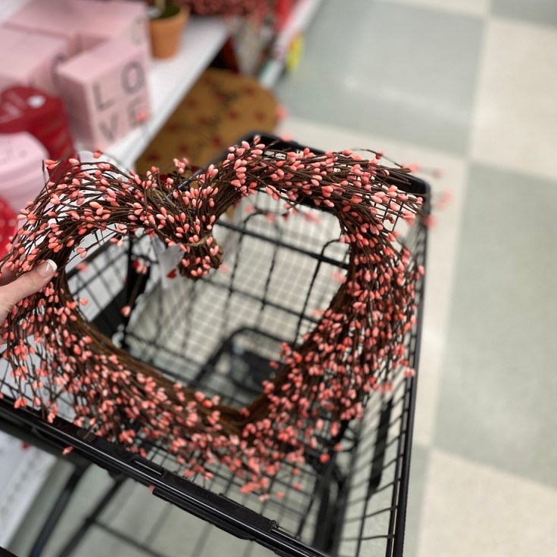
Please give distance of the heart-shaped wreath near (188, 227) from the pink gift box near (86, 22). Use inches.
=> About 24.6 in.
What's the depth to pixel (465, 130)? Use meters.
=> About 1.716 m.
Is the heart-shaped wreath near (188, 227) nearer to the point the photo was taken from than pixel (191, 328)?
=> Yep.
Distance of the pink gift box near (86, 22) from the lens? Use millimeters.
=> About 1143 mm.
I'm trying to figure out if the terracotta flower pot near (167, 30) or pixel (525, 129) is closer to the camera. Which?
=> The terracotta flower pot near (167, 30).
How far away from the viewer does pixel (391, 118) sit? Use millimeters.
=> About 1742 mm.
